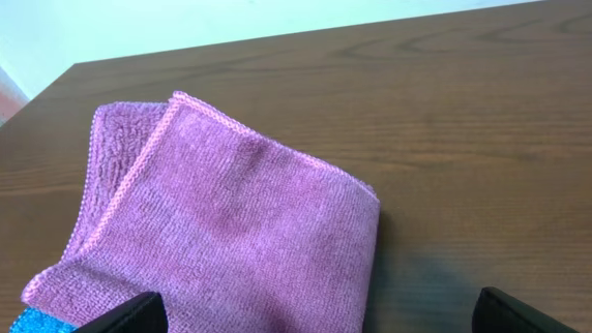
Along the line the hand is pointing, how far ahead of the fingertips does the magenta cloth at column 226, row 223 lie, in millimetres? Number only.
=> 76
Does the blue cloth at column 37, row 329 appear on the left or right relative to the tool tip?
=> left
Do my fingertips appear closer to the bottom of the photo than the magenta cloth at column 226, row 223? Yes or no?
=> yes
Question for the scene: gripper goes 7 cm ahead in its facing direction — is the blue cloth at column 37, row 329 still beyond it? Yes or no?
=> no
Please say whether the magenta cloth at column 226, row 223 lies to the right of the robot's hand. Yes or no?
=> no
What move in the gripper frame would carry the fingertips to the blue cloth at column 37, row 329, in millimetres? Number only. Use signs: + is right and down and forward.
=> [-140, 67, 49]
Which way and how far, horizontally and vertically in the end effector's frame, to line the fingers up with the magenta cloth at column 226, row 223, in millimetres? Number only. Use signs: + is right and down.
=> [-44, 21]
